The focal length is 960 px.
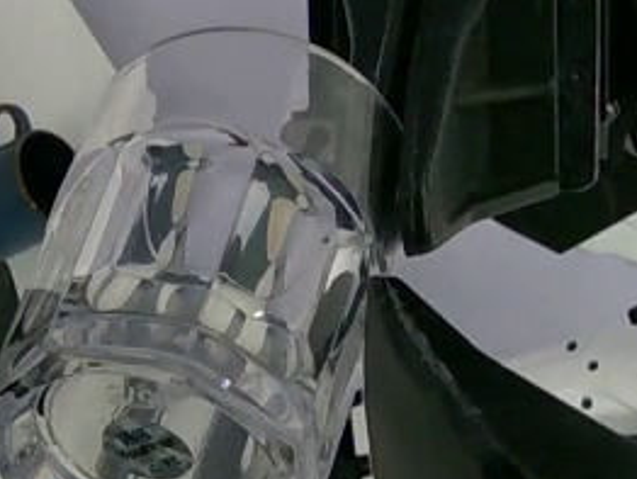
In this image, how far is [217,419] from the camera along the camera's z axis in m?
0.120

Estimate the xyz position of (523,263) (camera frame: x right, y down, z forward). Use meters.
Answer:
(0.188, 0.021, 0.906)

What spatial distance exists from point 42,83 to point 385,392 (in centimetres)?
63.6

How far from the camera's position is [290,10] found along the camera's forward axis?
2.637 feet

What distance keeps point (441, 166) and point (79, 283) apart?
0.076 meters

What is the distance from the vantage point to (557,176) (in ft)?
0.724

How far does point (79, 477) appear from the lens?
0.410ft

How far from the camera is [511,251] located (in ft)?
2.955

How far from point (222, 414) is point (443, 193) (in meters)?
0.075

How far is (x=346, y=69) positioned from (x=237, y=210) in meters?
0.044

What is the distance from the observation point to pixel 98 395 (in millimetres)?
119

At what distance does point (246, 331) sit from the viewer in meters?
0.121

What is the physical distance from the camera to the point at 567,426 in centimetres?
9.1

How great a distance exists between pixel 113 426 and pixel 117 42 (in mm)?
769

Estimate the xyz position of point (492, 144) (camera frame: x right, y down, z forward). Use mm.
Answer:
(39, -22, 219)

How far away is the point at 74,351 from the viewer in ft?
0.386

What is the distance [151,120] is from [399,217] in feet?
0.148

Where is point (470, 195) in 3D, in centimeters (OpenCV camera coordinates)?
(3.1, -0.9, 20.2)
